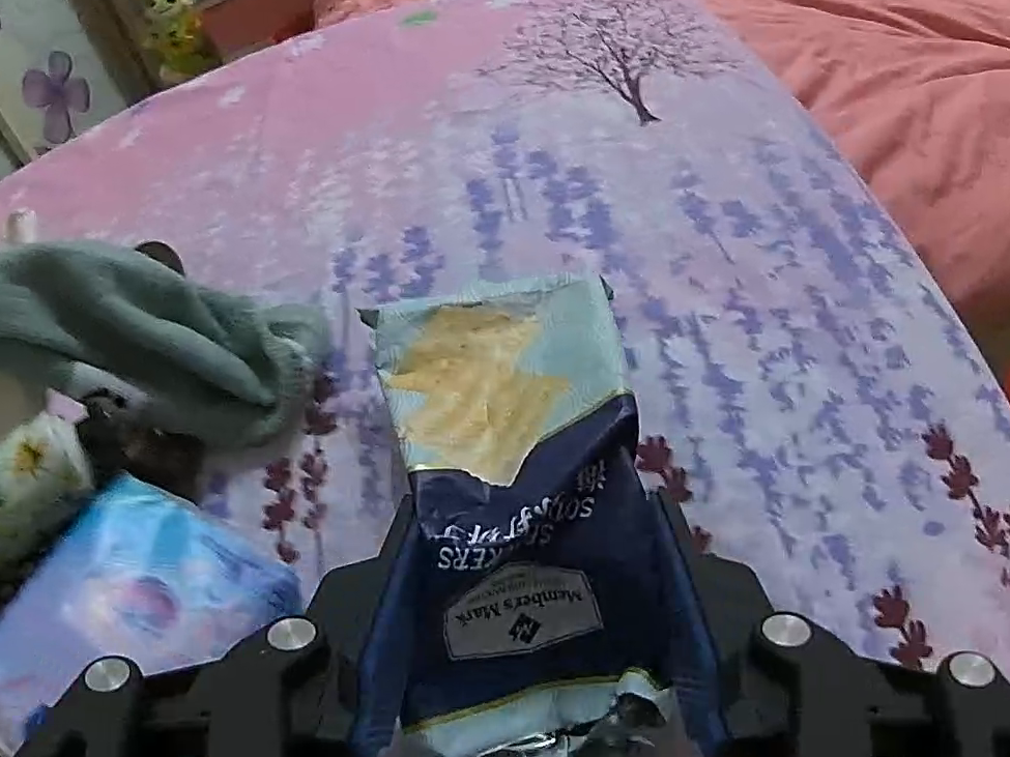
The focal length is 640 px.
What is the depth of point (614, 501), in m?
0.099
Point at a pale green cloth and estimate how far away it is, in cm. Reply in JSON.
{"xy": [74, 318], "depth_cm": 12.5}
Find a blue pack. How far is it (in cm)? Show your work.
Position in the image: (528, 603)
Opposite edges: (415, 540), (652, 523)
Size in pixels = √((652 - 415)² + (540 - 523)²) = 238 px
Real size ≈ 3.8 cm
Depth = focal length · real size / size in pixels = 640 · 3.8 / 238 = 10.2 cm
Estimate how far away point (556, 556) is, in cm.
9.7
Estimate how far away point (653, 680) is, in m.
0.093
